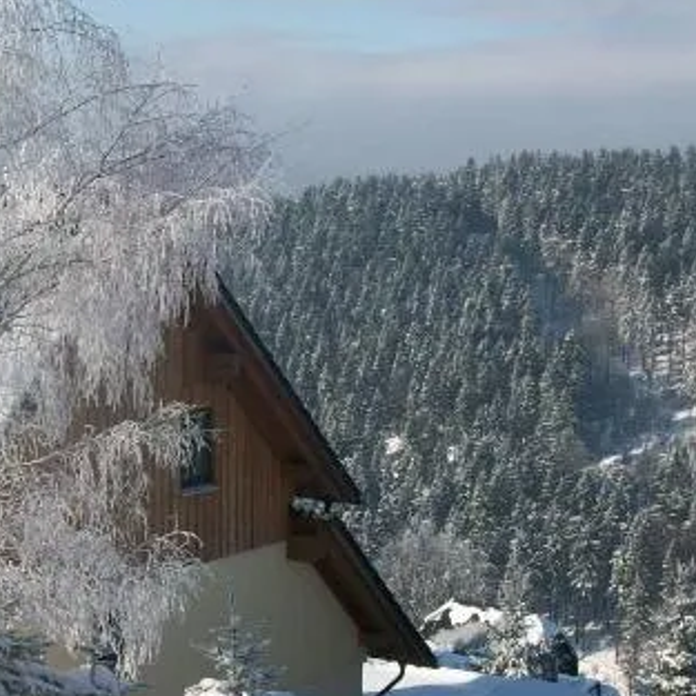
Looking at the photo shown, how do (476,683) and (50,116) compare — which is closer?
(50,116)

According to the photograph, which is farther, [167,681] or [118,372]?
[167,681]

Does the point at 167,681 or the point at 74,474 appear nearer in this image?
the point at 74,474

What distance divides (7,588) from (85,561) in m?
0.62

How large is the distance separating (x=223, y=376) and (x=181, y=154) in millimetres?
5552

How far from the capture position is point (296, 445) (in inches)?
693

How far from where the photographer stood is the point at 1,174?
33.9 ft

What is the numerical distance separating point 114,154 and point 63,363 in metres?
1.64

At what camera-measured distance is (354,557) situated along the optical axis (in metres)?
18.5

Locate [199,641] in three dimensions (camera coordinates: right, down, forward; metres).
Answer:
(-1.74, 3.43, 16.04)

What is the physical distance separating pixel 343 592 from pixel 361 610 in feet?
1.40

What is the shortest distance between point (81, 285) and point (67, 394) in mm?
996

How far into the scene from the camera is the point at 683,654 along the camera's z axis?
4160 centimetres

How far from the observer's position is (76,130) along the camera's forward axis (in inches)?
416

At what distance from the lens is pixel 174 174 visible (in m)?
10.6

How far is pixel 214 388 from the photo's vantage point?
53.3 ft

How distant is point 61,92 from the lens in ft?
34.9

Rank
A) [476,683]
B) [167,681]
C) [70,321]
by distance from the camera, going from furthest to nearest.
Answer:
1. [476,683]
2. [167,681]
3. [70,321]

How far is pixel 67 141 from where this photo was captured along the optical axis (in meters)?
10.5

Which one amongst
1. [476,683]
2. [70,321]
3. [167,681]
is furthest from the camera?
[476,683]

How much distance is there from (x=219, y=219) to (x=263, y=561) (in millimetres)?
8022

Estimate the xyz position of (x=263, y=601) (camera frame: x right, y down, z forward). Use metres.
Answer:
(-1.08, 3.22, 17.48)

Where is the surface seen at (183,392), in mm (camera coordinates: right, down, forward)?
(-1853, 502, 15528)
